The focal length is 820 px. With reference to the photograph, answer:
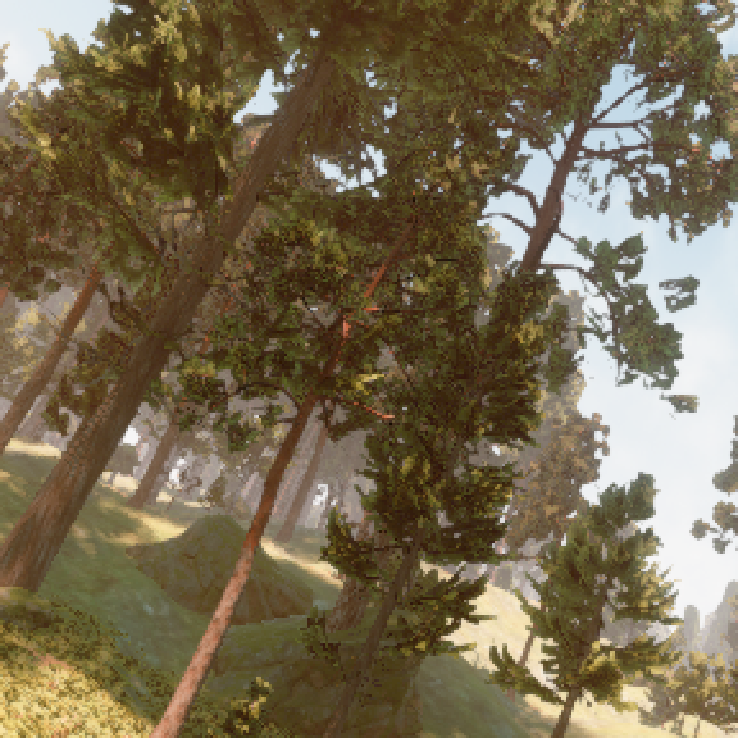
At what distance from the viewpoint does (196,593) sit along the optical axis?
4419cm

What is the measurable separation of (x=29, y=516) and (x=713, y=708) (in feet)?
152

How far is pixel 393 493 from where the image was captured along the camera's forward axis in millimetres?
33435

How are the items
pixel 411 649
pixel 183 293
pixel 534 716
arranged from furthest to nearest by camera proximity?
pixel 534 716 > pixel 183 293 > pixel 411 649

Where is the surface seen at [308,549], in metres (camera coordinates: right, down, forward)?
(-5.00, 16.18, 72.61)

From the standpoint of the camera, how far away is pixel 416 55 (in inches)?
1660

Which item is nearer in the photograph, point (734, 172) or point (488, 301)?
point (488, 301)

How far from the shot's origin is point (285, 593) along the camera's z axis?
46864 mm

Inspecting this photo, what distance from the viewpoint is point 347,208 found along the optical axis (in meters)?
37.7

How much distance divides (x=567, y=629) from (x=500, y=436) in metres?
12.9

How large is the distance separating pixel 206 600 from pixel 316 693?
33.7ft

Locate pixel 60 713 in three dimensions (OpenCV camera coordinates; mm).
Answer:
(-9203, 10504, 25282)

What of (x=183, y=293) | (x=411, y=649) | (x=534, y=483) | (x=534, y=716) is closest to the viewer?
(x=411, y=649)

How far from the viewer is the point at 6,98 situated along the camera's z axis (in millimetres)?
83949

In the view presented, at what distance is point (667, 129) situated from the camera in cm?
4671

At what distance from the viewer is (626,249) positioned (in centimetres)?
4476

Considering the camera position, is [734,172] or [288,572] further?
[288,572]

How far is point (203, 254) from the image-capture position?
37.8 m

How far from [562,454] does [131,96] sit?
43974mm

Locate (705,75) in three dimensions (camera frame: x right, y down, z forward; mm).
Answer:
(15965, -13688, 37952)

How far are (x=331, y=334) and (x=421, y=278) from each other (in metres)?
4.84

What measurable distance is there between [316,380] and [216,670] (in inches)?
602
